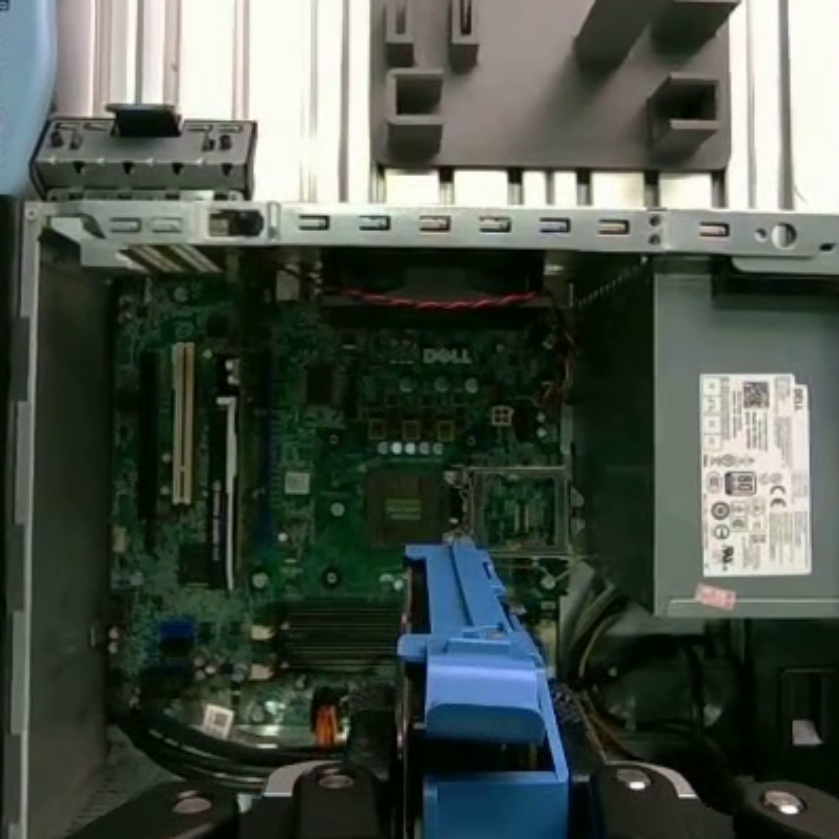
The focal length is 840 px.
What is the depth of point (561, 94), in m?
0.47
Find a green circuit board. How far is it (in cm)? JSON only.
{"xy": [337, 480], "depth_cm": 45.6}
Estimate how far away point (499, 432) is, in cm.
45.9
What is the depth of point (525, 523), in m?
0.46
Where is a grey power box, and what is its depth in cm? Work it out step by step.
Position in the image: (749, 442)
Endpoints: (736, 271), (736, 616)
Size in the image = 616 - 271 = 345 px
Real size: about 13.1 cm
Distance from the camera = focal length * real size / size in the image = 840 * 13.1 / 345 = 31.9 cm
